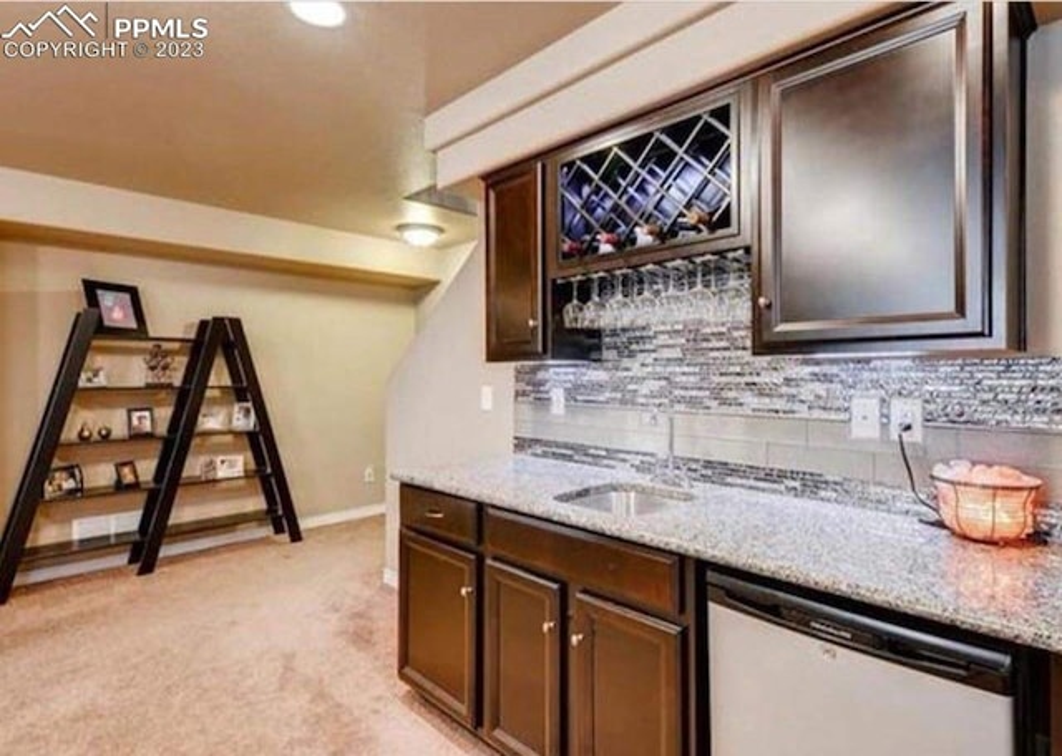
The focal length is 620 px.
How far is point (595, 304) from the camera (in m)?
2.412
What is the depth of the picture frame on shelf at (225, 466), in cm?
466.4
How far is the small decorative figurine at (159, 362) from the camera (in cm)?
439.5
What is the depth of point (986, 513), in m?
1.434
